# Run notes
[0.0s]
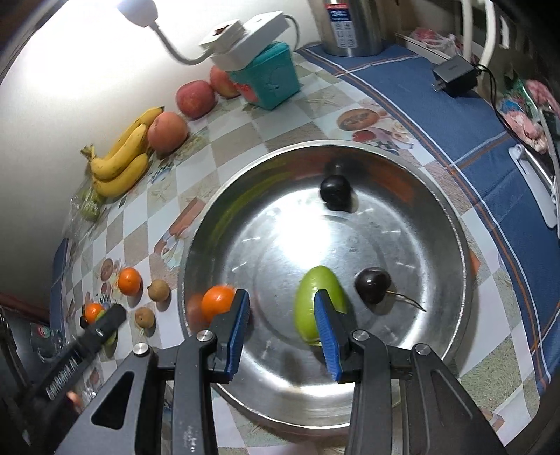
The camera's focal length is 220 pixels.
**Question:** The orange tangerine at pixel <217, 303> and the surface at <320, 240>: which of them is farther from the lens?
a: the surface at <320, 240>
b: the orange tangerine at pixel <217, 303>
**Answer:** a

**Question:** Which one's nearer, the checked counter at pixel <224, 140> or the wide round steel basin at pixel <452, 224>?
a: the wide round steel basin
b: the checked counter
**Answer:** a

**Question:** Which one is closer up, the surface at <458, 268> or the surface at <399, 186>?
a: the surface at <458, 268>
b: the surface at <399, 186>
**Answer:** a

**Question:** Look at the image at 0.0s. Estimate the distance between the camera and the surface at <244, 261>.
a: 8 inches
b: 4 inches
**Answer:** a

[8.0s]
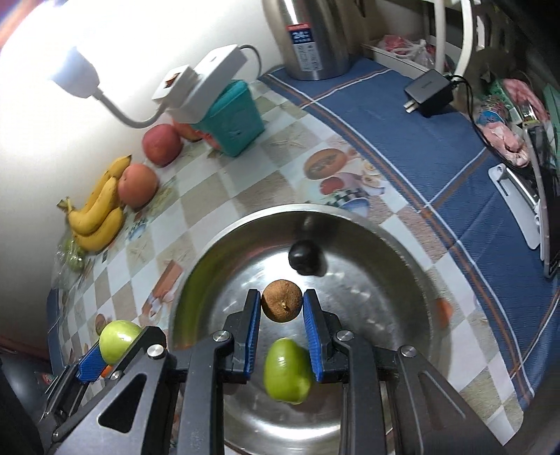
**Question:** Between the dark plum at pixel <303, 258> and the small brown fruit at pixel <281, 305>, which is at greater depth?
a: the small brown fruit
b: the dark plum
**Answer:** b

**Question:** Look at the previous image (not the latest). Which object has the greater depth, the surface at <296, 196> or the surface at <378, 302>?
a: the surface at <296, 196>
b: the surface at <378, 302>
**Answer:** a

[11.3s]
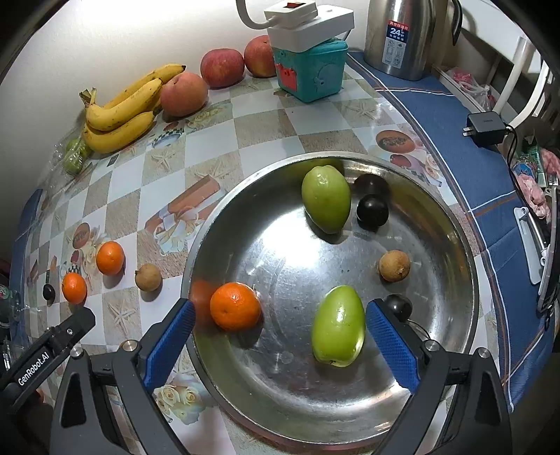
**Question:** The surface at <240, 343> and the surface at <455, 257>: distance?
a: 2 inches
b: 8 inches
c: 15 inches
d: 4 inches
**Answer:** b

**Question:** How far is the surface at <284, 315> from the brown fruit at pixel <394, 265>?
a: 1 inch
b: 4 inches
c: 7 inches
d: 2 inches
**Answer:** b

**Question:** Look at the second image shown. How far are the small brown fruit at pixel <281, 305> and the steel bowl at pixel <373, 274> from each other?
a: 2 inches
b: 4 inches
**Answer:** b

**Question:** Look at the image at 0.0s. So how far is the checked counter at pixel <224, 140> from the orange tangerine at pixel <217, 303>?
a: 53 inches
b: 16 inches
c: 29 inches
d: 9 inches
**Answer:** d

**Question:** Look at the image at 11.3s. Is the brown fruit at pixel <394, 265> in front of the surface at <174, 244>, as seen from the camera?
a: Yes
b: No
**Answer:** a

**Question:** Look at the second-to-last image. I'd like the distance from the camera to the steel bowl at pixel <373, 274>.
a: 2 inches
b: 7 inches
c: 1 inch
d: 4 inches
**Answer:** b

